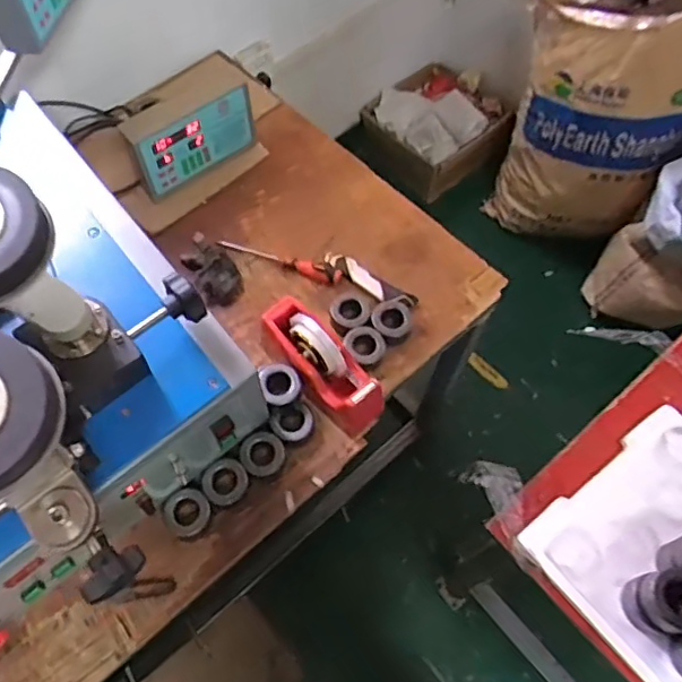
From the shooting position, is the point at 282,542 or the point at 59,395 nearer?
the point at 59,395

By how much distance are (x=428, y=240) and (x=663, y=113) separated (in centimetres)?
80.5

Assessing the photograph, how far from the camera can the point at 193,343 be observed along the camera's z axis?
0.756 meters

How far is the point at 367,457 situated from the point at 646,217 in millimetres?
839

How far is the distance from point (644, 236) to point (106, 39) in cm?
124.5

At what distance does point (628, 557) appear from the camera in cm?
81.2

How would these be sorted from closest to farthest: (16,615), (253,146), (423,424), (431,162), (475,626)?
(16,615)
(253,146)
(475,626)
(423,424)
(431,162)

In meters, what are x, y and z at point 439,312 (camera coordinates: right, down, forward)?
(0.149, -0.046, 1.005)

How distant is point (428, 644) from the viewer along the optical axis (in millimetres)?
1369

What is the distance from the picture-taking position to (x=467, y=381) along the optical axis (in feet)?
5.336

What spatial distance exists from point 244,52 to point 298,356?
0.782 metres

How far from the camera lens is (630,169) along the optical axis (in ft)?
4.866

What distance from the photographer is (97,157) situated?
3.501 ft

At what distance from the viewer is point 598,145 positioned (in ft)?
4.780

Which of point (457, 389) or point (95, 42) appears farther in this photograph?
point (457, 389)

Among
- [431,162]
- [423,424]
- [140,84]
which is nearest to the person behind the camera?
[140,84]

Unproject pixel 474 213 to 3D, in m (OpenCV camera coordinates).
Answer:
(0.377, -0.371, 1.853)

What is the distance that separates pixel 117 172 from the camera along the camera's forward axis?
3.529 ft

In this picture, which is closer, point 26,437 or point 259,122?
point 26,437

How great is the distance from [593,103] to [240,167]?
2.651 ft

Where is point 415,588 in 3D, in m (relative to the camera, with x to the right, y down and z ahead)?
(0.146, 0.505, 1.372)

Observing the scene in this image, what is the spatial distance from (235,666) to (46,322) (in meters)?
0.976

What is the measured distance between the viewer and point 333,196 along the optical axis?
1082mm
